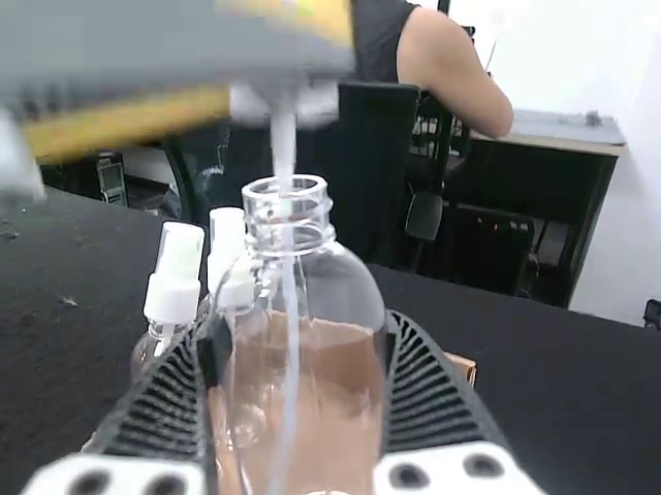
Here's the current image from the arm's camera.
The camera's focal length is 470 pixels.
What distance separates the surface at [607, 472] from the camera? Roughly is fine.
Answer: Roughly 27 cm
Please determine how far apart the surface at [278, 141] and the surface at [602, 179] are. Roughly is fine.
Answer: Roughly 164 cm
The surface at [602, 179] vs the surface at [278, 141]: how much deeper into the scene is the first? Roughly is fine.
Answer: Roughly 136 cm
